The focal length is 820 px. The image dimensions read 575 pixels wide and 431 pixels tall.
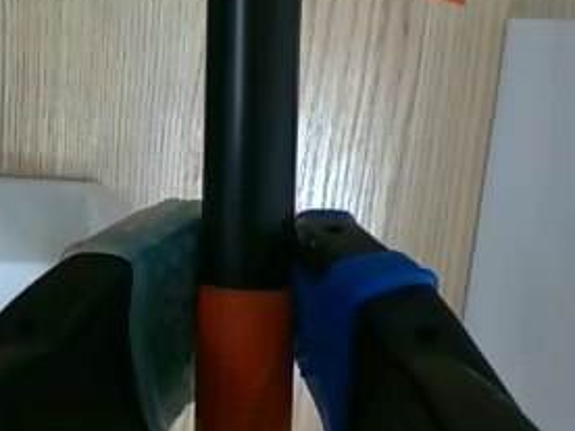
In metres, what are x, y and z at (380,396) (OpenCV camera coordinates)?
(0.010, 0.020, 0.088)

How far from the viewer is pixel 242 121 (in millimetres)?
100

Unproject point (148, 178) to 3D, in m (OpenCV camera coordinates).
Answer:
(-0.043, -0.012, 0.259)

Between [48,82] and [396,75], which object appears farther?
[396,75]

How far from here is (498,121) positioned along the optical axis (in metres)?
0.295

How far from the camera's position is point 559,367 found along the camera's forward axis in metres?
0.265

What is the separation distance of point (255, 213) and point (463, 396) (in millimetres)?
37

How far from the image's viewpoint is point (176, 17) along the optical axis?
9.86 inches

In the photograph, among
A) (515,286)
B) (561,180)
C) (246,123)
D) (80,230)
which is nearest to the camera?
(246,123)

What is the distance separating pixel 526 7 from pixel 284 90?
0.220 metres

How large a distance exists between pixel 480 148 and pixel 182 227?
0.212 meters

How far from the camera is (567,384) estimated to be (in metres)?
0.262

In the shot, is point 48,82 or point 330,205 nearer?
point 48,82

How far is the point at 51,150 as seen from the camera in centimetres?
24.6

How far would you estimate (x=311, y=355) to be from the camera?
0.103 meters

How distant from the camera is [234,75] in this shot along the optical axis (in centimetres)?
10.0

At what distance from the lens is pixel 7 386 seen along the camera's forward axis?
77 millimetres

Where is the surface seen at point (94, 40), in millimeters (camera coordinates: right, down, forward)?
(-57, -52, 243)

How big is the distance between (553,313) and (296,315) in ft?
0.608

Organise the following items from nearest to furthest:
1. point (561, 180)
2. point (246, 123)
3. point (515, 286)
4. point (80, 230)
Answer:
point (246, 123) → point (80, 230) → point (561, 180) → point (515, 286)

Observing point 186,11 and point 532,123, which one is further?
point 532,123

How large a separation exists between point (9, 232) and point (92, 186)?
28 mm
